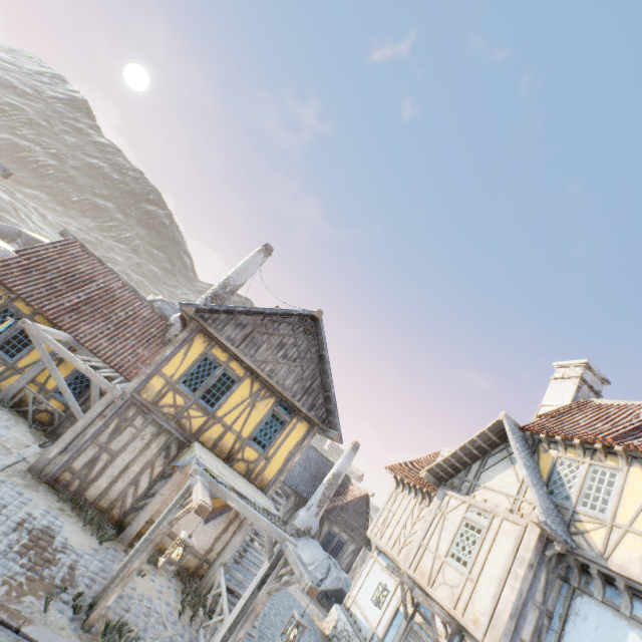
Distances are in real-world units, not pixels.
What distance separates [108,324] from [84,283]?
207 cm

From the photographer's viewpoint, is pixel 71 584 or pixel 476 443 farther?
pixel 476 443

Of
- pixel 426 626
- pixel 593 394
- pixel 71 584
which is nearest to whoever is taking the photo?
pixel 71 584

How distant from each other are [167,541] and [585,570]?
37.2ft

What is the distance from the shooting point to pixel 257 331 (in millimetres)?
11258

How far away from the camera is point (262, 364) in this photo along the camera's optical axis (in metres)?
11.2

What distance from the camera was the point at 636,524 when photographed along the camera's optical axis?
7.48 m

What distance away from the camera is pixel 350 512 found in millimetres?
22469

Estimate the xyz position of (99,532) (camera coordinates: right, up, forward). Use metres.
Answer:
(-5.84, -5.58, 8.48)

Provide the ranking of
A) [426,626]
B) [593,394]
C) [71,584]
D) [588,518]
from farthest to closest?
[593,394], [426,626], [588,518], [71,584]

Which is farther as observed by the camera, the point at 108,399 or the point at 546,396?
the point at 546,396

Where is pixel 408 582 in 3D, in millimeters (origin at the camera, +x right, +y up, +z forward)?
(2653, -7899, 9703)

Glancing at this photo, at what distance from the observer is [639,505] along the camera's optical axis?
7652mm

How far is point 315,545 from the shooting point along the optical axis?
772 inches

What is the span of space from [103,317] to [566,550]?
55.9 feet

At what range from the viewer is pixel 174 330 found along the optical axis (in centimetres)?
1469

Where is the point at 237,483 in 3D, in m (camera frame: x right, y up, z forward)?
(-2.30, -4.46, 8.83)

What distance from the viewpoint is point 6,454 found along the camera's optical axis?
8664 mm

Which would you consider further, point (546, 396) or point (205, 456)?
point (546, 396)

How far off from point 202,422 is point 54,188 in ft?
320

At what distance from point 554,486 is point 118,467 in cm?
1277

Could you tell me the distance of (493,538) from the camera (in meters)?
9.12

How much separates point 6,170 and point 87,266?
15.5ft
